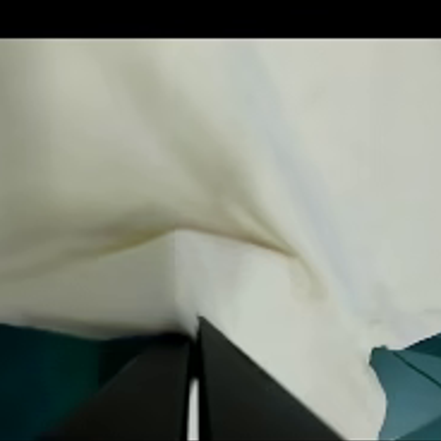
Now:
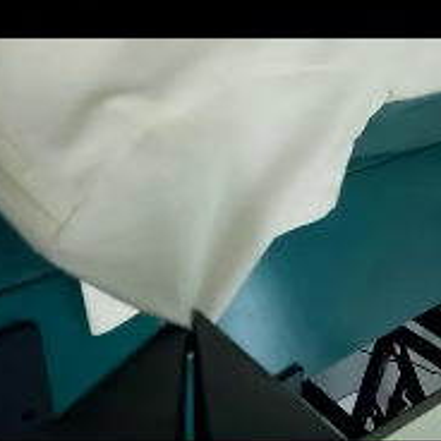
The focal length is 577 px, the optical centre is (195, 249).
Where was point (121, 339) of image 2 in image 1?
out of view
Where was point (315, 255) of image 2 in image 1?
out of view
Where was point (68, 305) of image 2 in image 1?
out of view
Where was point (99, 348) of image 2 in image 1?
out of view
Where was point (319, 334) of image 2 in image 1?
out of view
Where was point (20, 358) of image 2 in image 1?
out of view
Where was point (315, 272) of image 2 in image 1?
out of view
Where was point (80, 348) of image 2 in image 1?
out of view
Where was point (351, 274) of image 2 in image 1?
out of view
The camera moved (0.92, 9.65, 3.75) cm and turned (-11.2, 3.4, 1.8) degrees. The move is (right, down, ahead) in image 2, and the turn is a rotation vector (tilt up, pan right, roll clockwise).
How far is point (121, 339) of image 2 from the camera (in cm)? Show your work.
Match in image 1: out of view, so can't triangulate
Depth by eye ≈ 32.7 cm
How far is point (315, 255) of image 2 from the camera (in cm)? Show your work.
Match in image 1: out of view, so can't triangulate
Depth by eye ≈ 40.5 cm
